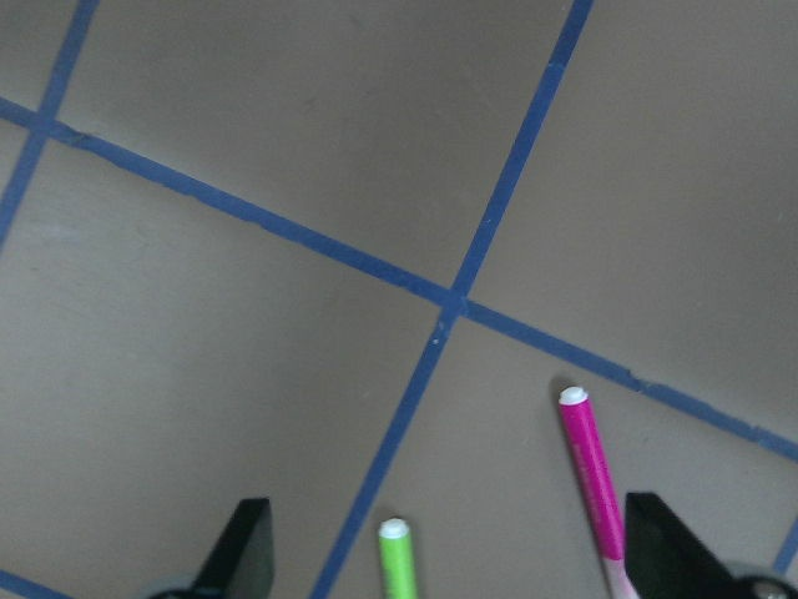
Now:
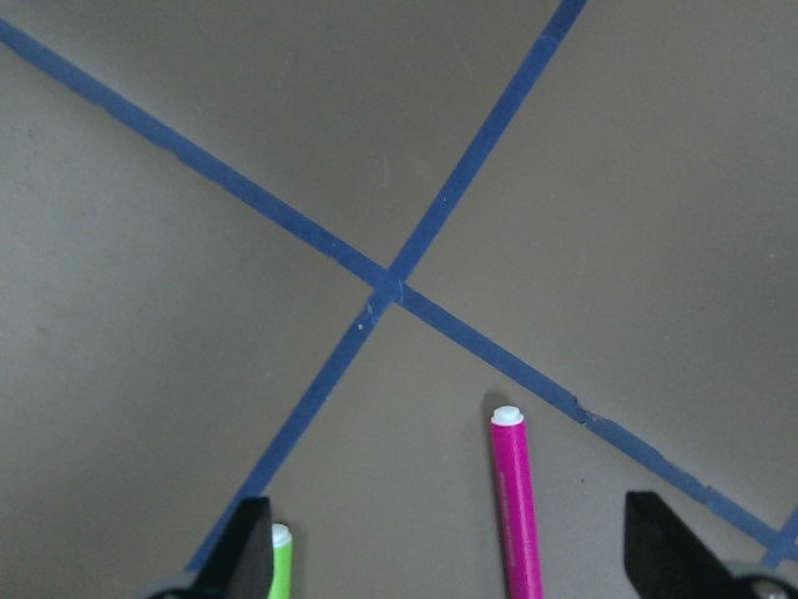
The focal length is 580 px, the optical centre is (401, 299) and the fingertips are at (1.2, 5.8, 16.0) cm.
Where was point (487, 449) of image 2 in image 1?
[560, 427]
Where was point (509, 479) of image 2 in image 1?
[583, 449]
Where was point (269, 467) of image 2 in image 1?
[379, 472]
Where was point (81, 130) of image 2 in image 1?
[179, 218]
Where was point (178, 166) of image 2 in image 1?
[264, 234]
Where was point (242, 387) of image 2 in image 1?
[345, 410]
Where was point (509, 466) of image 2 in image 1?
[581, 437]
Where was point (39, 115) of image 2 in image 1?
[142, 212]
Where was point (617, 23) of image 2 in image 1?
[611, 41]
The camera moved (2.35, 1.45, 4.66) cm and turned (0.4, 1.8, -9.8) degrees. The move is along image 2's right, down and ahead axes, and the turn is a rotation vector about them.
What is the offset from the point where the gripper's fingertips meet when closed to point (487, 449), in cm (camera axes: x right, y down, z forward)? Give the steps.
Same point in image 1: (560, 427)
Lens distortion: small
With the camera's turn undone = (560, 427) rotated by (-0.4, -1.8, 9.8) degrees = (517, 454)
Disparity in x = 517 − 487 = 30 px
Pixels from centre = 517 − 401 = 116 px
Depth = (focal length × move right − pixels from centre × move ahead) ÷ disparity = (580 × 2.35 − 116 × 4.66) ÷ 30 = (1363 − 540.56) ÷ 30 = 822.44 ÷ 30 = 27.4 cm
Right of the camera = (x − centre x) × depth ÷ focal length = (487 − 401) × 27.4 ÷ 580 = 4.1 cm
Down from the camera = (y − centre y) × depth ÷ focal length = (449 − 299) × 27.4 ÷ 580 = 7.1 cm
From the fingertips = (right, down, depth) − fingertips = (4.1, 7.1, 27.4) − (1.2, 5.8, 16.0) = (2.9, 1.3, 11.4) cm
Is that point where the fingertips would close? no
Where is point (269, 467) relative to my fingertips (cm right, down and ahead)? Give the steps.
Same point in image 1: (379, 472)
Lens distortion: small
With the camera's turn undone = (379, 472) rotated by (-0.4, -1.8, 9.8) degrees = (331, 469)
Disparity in x = 331 − 269 = 62 px
Pixels from centre = 331 − 401 = -70 px
Depth = (focal length × move right − pixels from centre × move ahead) ÷ disparity = (580 × 2.35 − (-70) × 4.66) ÷ 62 = (1363 − (-326.2)) ÷ 62 = 1689.2 ÷ 62 = 27.2 cm
Right of the camera = (x − centre x) × depth ÷ focal length = (269 − 401) × 27.2 ÷ 580 = -6.2 cm
Down from the camera = (y − centre y) × depth ÷ focal length = (467 − 299) × 27.2 ÷ 580 = 7.9 cm
From the fingertips = (right, down, depth) − fingertips = (-6.2, 7.9, 27.2) − (1.2, 5.8, 16.0) = (-7.4, 2.1, 11.2) cm
Is that point where the fingertips would close? no
